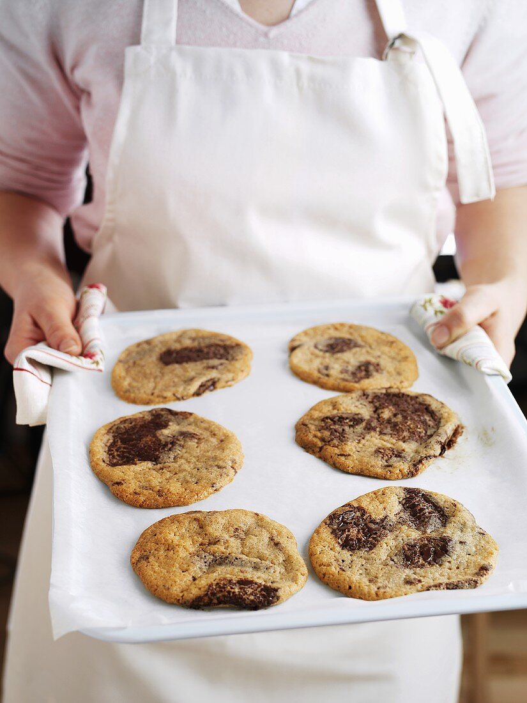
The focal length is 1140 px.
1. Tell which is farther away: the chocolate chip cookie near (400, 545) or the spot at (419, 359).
The spot at (419, 359).
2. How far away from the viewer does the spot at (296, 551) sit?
Approx. 66cm.
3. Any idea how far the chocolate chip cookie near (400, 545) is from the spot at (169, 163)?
Approx. 34cm.
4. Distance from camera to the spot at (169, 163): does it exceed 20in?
Yes.
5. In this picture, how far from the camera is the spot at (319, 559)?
Approx. 65cm.
